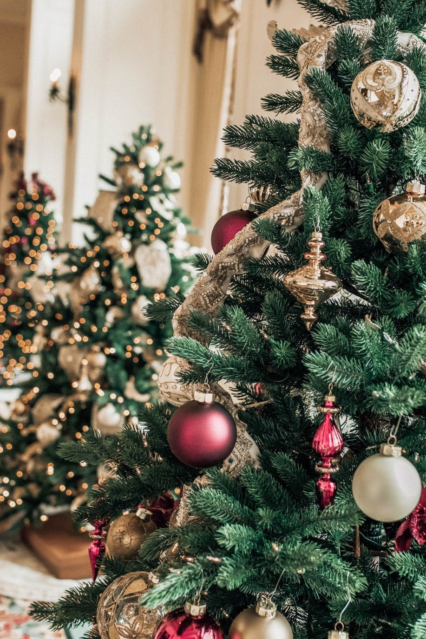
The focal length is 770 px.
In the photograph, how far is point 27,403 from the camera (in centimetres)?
296

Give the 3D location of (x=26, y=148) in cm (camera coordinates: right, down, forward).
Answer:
(-140, -128, 585)

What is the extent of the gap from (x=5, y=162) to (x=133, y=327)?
310 inches

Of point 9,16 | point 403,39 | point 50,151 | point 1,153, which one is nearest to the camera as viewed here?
point 403,39

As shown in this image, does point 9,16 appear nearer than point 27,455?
No

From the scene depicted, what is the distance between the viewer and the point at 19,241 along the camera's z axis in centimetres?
522

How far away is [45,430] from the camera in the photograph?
2726 mm

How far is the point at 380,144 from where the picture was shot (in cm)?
89

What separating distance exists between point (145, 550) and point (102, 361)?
5.83 feet

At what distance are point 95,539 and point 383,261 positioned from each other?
26.2 inches

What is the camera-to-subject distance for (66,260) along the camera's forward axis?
286cm

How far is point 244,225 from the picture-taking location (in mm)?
1133

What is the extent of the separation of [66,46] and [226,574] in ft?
19.1

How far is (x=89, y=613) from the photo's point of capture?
1082mm

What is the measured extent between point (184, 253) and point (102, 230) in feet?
1.01

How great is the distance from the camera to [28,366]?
4.20 metres

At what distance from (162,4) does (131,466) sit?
3826 mm

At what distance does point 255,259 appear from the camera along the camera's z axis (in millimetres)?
1020

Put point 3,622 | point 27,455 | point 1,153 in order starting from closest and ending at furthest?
point 3,622
point 27,455
point 1,153

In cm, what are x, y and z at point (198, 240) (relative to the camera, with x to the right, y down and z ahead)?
(-8, -42, 410)

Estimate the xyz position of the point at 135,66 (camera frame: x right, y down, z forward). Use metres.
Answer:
(-0.43, -1.43, 4.37)

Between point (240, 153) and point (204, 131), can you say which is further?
point (204, 131)

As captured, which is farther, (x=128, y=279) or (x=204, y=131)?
(x=204, y=131)
